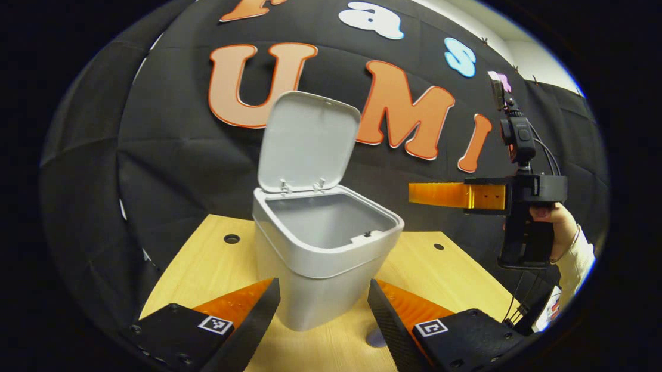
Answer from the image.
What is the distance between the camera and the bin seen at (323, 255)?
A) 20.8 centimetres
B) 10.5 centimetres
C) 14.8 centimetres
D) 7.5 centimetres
A) 20.8 centimetres
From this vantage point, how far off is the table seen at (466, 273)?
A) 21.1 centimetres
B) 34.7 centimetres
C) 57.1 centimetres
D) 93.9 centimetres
C) 57.1 centimetres
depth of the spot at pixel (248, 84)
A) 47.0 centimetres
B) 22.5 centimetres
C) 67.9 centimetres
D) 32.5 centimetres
A) 47.0 centimetres
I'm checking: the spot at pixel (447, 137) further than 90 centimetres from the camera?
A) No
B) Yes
A) No
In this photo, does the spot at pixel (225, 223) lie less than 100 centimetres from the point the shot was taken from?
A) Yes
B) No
A) Yes
